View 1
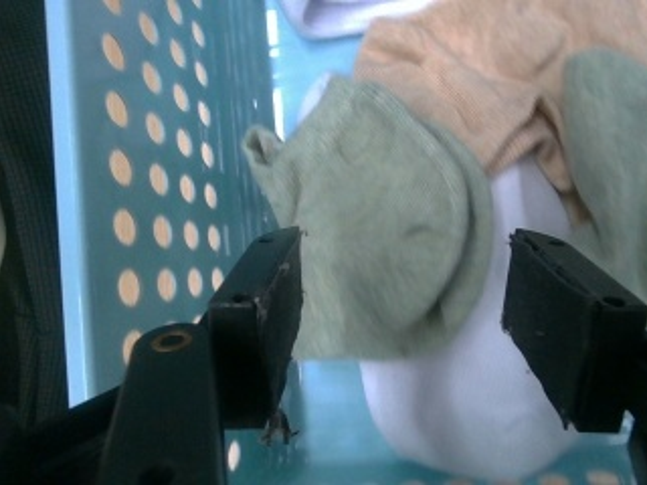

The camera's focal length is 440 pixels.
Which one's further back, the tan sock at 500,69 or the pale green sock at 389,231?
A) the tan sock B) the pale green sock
A)

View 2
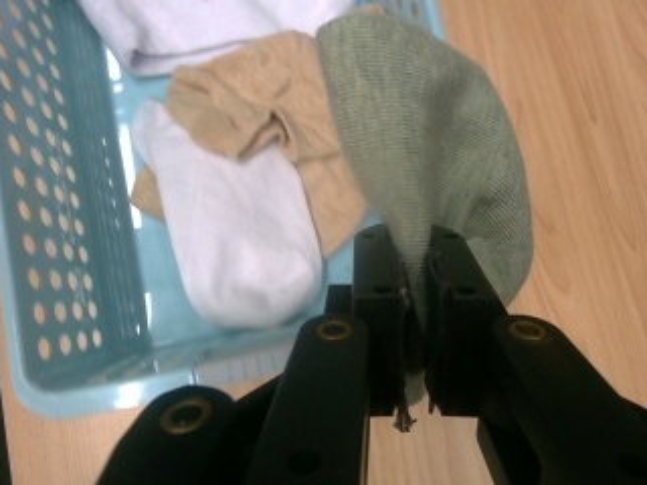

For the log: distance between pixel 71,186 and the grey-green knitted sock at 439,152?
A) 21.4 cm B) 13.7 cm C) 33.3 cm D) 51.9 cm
A)

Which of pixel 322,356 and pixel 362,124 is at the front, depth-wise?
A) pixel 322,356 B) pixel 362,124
A)

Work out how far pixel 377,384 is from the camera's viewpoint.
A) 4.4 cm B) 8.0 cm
B)

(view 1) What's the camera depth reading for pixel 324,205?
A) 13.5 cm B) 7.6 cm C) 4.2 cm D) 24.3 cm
A)

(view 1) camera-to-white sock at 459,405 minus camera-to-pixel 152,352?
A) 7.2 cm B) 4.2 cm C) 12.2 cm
A)

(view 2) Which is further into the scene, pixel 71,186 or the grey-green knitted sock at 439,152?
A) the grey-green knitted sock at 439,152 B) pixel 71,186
B)

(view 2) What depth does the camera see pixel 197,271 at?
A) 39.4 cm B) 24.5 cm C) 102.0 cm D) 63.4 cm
B)

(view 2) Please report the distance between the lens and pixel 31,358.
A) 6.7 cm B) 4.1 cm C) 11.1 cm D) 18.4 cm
D)

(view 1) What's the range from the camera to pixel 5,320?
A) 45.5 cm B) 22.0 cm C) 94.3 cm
B)

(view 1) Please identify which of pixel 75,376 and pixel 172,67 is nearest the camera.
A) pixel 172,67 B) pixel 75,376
B)

